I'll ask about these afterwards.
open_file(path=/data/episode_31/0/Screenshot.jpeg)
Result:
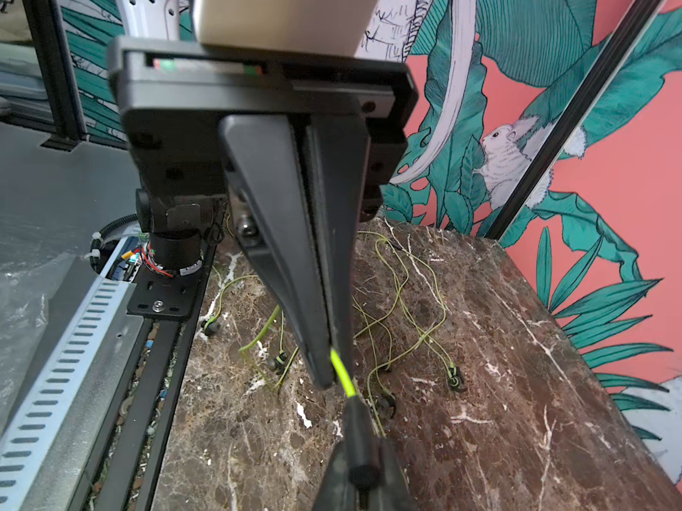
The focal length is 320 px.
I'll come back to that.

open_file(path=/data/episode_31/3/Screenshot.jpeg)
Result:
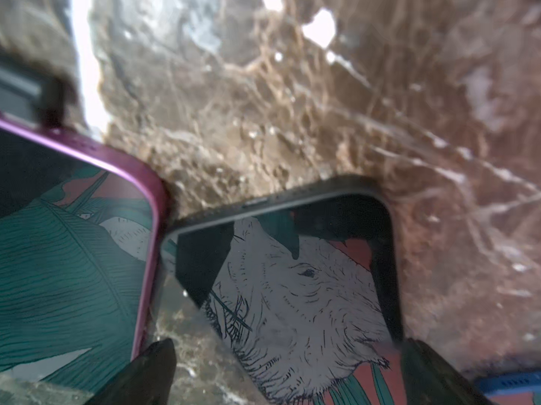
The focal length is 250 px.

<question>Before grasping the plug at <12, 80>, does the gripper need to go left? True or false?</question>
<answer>true</answer>
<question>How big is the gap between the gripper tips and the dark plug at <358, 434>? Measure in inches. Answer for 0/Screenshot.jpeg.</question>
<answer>0.7</answer>
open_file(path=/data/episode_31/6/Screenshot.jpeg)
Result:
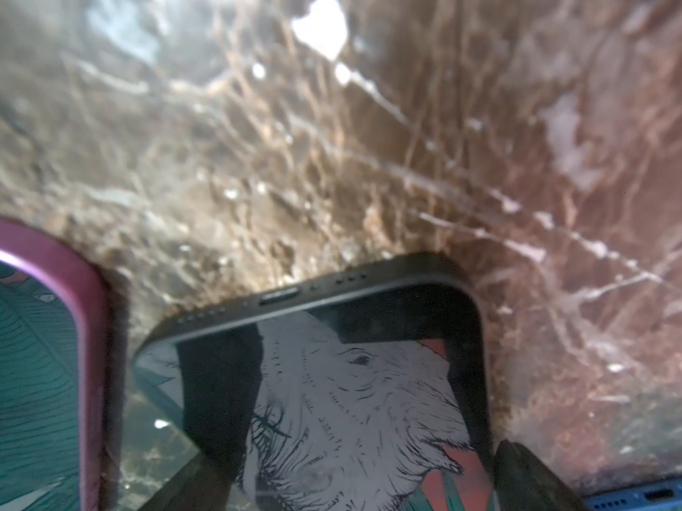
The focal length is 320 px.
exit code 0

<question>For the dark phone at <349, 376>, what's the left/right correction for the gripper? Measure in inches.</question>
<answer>left: 0.1</answer>
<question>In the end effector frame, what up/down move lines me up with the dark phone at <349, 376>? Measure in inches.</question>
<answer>up: 1.6</answer>
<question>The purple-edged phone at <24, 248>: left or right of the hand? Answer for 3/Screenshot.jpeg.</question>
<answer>left</answer>
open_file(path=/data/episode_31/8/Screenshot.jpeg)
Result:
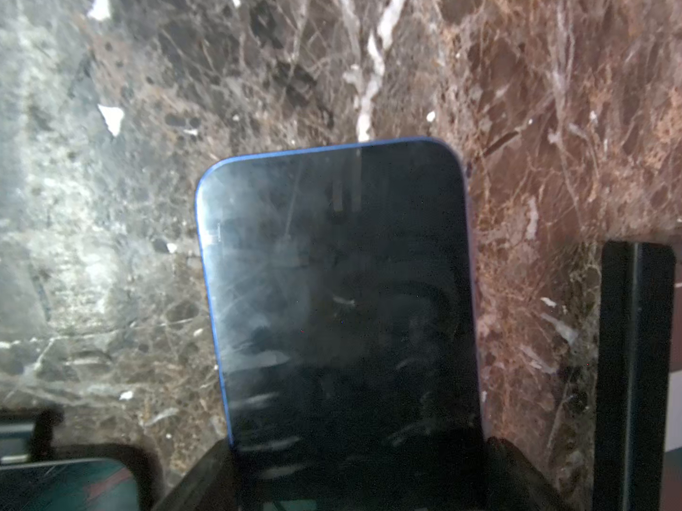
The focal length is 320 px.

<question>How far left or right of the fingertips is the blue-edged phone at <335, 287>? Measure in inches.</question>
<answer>left: 0.3</answer>
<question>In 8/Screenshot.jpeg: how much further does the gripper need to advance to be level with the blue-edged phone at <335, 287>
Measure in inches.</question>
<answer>0.4</answer>
